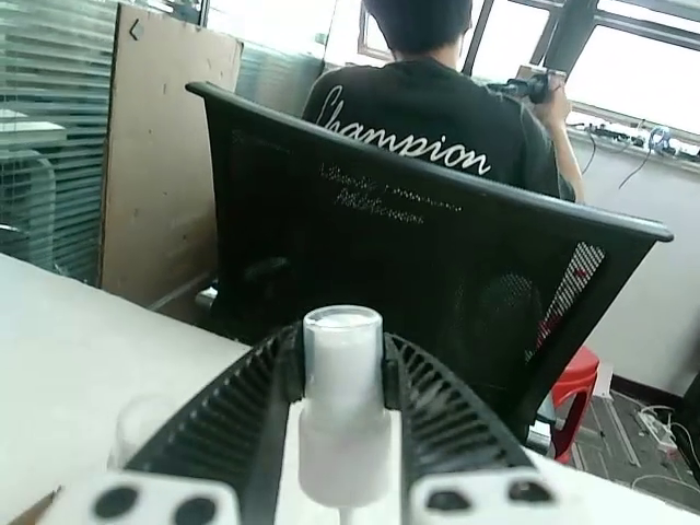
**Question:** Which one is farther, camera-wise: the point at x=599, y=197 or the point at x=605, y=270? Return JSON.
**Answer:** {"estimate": "point at x=599, y=197"}

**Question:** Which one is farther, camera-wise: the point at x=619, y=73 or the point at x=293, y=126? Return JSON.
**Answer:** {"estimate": "point at x=619, y=73"}

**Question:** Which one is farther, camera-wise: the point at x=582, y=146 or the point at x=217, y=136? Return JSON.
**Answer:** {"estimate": "point at x=582, y=146"}

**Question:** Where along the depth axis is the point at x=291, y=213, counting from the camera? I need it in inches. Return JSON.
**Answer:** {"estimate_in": 20}

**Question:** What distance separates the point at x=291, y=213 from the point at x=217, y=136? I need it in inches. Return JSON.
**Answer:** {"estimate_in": 5}

